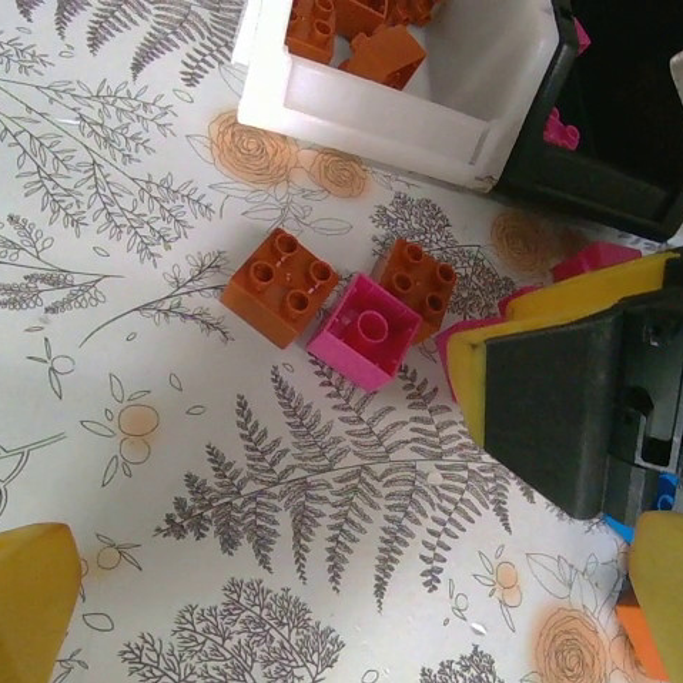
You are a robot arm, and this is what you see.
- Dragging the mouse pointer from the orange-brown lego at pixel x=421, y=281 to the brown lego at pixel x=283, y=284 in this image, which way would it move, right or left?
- left
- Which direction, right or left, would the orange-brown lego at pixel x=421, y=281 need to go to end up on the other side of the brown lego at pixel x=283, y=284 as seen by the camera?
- left
